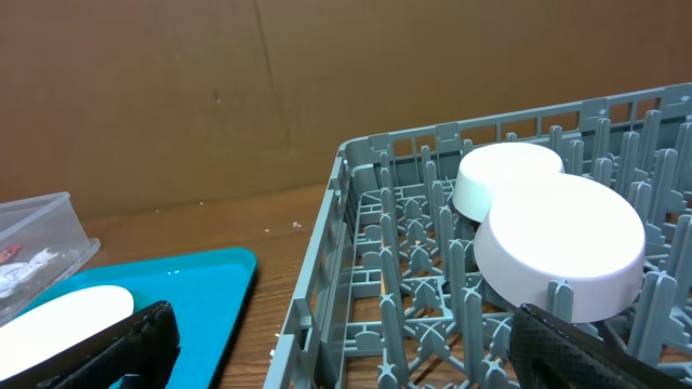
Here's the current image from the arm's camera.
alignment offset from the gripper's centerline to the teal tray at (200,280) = 0.183 m left, then 0.216 m down
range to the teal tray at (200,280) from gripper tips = 0.402 m
